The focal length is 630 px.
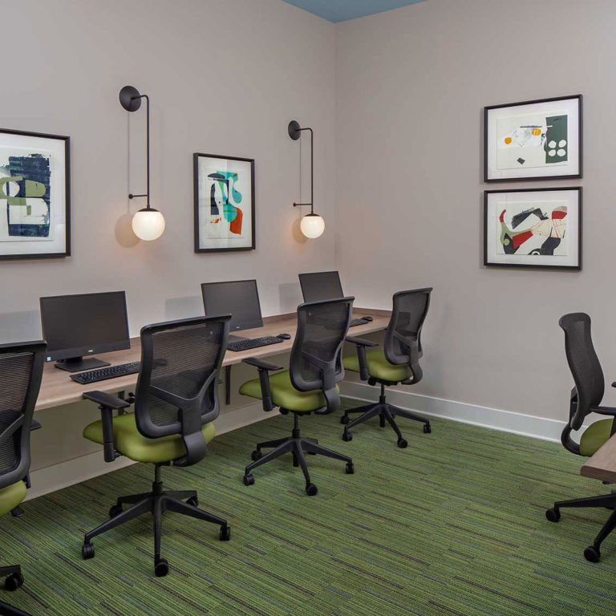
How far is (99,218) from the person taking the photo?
9.14 feet

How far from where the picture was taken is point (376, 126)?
3.87 metres

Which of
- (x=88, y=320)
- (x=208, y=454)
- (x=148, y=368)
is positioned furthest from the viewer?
(x=208, y=454)

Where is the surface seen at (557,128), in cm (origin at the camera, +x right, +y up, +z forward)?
(125, 90, 318)

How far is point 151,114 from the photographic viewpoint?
9.69ft

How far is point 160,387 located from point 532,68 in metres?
2.51

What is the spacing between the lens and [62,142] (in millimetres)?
2625

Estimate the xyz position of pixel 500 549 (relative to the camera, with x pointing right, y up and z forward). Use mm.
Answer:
(664, -837, 2195)

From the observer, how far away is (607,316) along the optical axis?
3.11 metres

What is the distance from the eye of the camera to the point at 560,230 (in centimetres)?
321

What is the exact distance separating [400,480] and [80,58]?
7.43 feet

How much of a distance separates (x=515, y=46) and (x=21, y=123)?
243 cm

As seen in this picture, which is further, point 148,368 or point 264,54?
point 264,54

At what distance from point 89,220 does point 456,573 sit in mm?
2015

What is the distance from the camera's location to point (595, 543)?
2.09 meters

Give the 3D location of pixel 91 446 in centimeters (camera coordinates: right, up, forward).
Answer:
(-96, -61, 280)

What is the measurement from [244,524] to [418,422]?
4.92ft

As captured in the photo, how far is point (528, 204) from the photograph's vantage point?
130 inches

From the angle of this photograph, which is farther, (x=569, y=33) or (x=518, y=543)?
(x=569, y=33)

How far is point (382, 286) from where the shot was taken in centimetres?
394

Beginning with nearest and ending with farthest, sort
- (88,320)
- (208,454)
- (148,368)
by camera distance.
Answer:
1. (148,368)
2. (88,320)
3. (208,454)

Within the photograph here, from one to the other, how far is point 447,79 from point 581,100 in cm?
77

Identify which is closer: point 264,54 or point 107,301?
point 107,301
